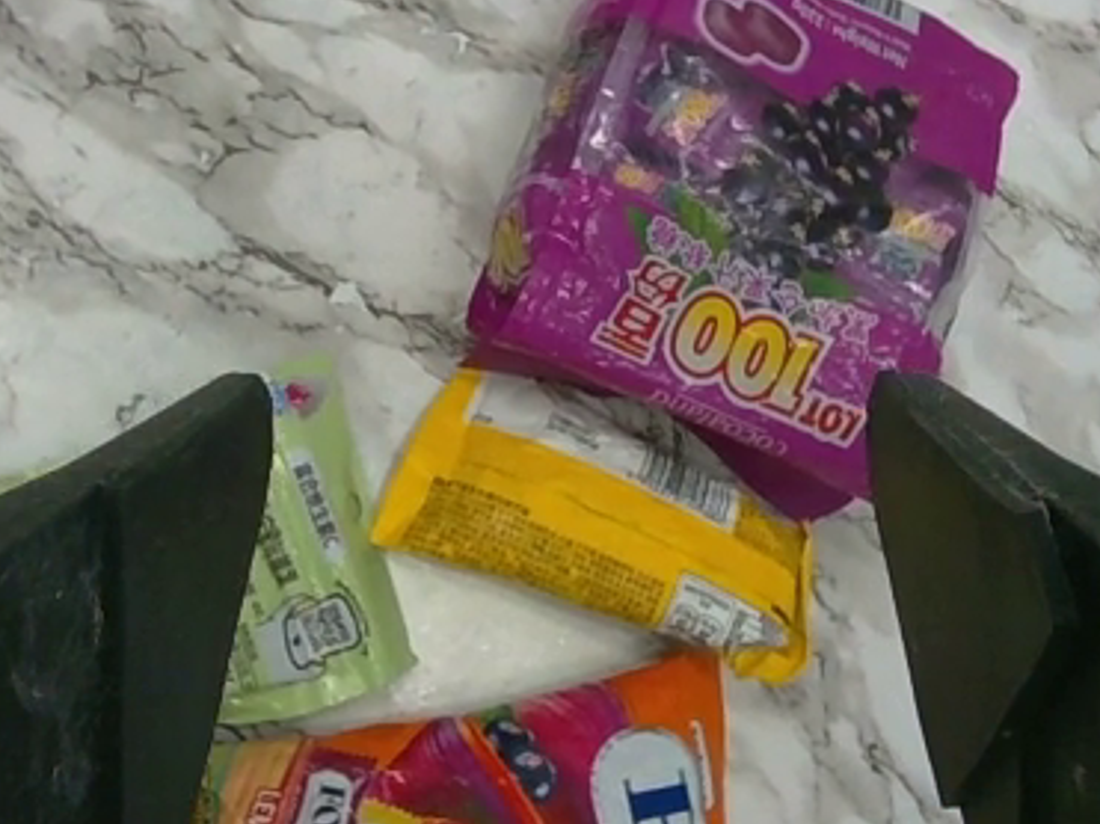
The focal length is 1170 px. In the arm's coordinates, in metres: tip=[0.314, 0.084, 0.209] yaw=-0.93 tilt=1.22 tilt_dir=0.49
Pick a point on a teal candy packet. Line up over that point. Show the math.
Teal candy packet: pixel (324, 629)
Going straight down, the gripper lands at: (335, 515)
Gap right in the image ≈ -0.001 m
Gap up in the image ≈ -0.029 m
Image right, in the arm's axes = (cos(yaw), sin(yaw)) = (cos(-0.93), sin(-0.93)) = (0.598, -0.802)
Image up, in the arm's axes = (-sin(yaw), cos(yaw)) = (0.802, 0.598)
Move = gap right × image right + gap up × image up = -0.001 × (0.598, -0.802) + (-0.029) × (0.802, 0.598) = (-0.024, -0.017) m
Target = tip + move = (0.314, 0.084) + (-0.024, -0.017) = (0.290, 0.067) m
Distance to move = √((-0.024)² + (-0.017)²) = 0.029 m
Already lined up (within 0.02 m)? 0.029 ≥ 0.02, so no
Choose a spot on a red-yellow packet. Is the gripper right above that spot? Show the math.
Red-yellow packet: pixel (520, 487)
Going straight down, the gripper lands at: (335, 515)
Gap right in the image ≈ 0.048 m
Gap up in the image ≈ 0.008 m
Image right, in the arm's axes = (cos(yaw), sin(yaw)) = (cos(-0.93), sin(-0.93)) = (0.598, -0.802)
Image up, in the arm's axes = (-sin(yaw), cos(yaw)) = (0.802, 0.598)
Move = gap right × image right + gap up × image up = 0.048 × (0.598, -0.802) + 0.008 × (0.802, 0.598) = (0.035, -0.034) m
Target = tip + move = (0.314, 0.084) + (0.035, -0.034) = (0.349, 0.050) m
Distance to move = √(0.035² + (-0.034)²) = 0.049 m
Lined up (within 0.02 m)? 0.049 ≥ 0.02, so no
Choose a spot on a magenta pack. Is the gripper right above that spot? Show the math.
Magenta pack: pixel (757, 170)
Going straight down, the gripper lands at: (335, 515)
Gap right in the image ≈ 0.104 m
Gap up in the image ≈ 0.094 m
Image right, in the arm's axes = (cos(yaw), sin(yaw)) = (cos(-0.93), sin(-0.93)) = (0.598, -0.802)
Image up, in the arm's axes = (-sin(yaw), cos(yaw)) = (0.802, 0.598)
Move = gap right × image right + gap up × image up = 0.104 × (0.598, -0.802) + 0.094 × (0.802, 0.598) = (0.138, -0.027) m
Target = tip + move = (0.314, 0.084) + (0.138, -0.027) = (0.452, 0.057) m
Distance to move = √(0.138² + (-0.027)²) = 0.141 m
Lined up (within 0.02 m)? 0.141 ≥ 0.02, so no
